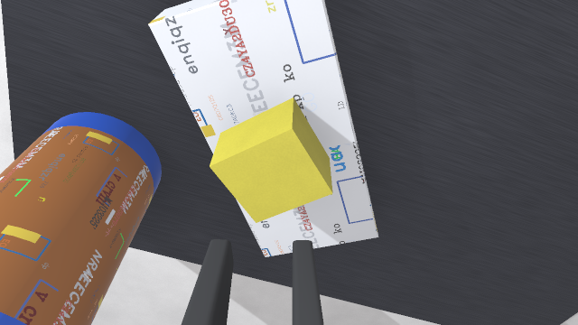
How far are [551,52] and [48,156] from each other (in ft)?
0.782

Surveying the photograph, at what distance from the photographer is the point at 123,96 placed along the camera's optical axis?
0.200m

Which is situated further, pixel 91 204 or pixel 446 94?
pixel 446 94

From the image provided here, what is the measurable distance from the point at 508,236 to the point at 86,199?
252mm

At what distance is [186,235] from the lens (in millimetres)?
261

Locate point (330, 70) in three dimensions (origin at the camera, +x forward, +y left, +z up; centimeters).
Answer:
(16.3, -1.8, 3.9)

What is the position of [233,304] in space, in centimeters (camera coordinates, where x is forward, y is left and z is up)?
(31.0, 4.5, -11.6)

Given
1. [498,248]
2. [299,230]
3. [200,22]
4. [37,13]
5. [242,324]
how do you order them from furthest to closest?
[242,324] → [498,248] → [299,230] → [37,13] → [200,22]

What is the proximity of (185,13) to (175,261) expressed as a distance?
0.189 meters

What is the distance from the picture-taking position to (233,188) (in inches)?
6.59

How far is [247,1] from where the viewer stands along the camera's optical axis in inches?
5.79

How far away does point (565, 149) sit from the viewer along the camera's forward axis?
0.211m

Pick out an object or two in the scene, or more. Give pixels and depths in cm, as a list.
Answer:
- box (260, 74): 16.5 cm
- bottle (71, 218): 15.4 cm
- block (273, 162): 15.8 cm

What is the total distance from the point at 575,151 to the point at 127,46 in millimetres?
245

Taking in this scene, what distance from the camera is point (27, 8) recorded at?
17.5 cm

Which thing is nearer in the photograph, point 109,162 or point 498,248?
point 109,162

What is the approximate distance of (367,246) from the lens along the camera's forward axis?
0.862ft

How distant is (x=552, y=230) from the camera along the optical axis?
0.815 ft
